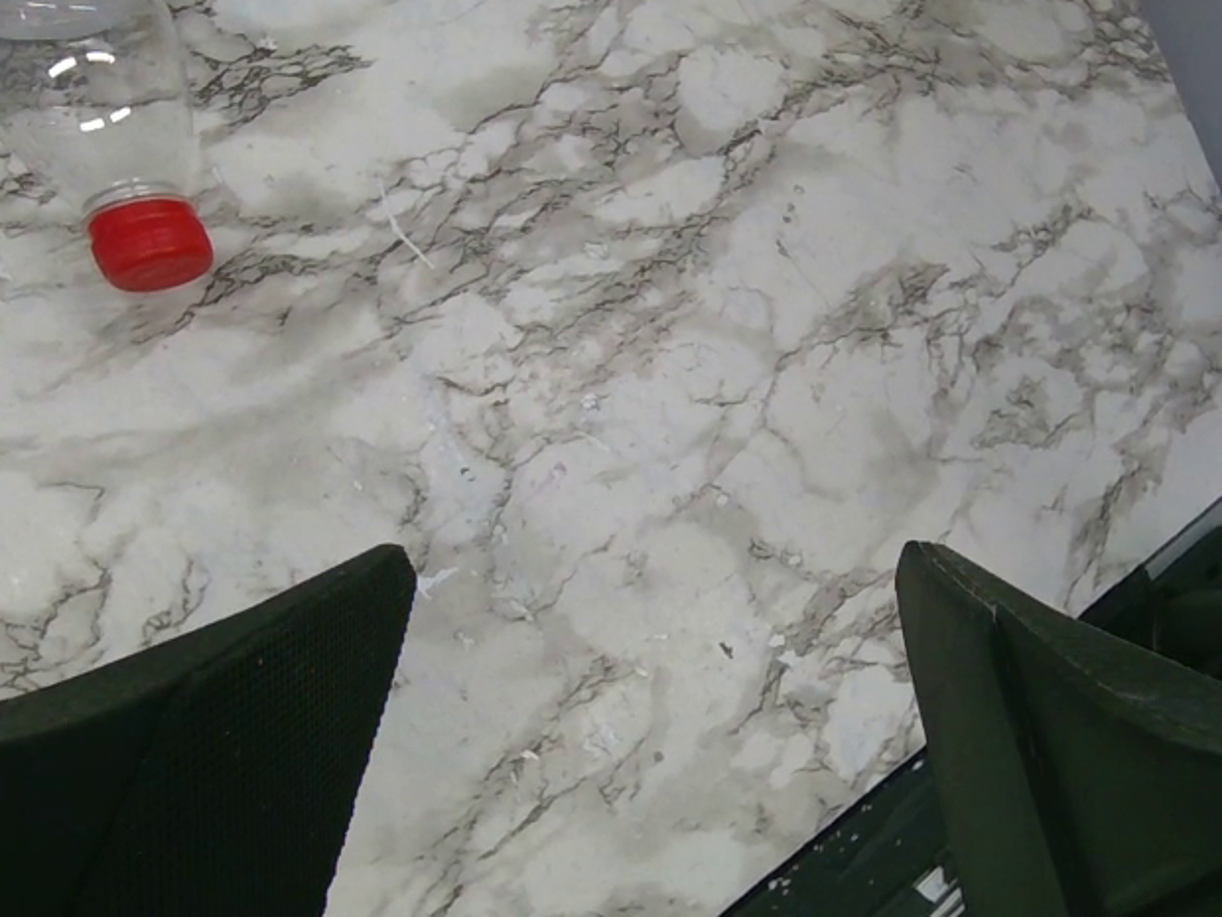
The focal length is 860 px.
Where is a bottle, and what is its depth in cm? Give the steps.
Location: (56, 40)
Edges: (8, 146), (181, 59)
Span in the image = √((181 − 8)² + (146 − 59)²) = 194 px
Real span ≈ 5.9 cm
Depth = focal length × real span / span in the image = 860 × 5.9 / 194 = 26.2 cm
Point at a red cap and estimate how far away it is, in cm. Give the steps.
Location: (154, 255)
Edges: (140, 200), (162, 288)
Span in the image = √((162 − 140)² + (288 − 200)²) = 91 px
Real span ≈ 2.8 cm
Depth = focal length × real span / span in the image = 860 × 2.8 / 91 = 26.5 cm
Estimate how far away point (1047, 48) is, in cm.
55.3
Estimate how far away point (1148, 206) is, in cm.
57.4
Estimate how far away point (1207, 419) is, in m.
0.562
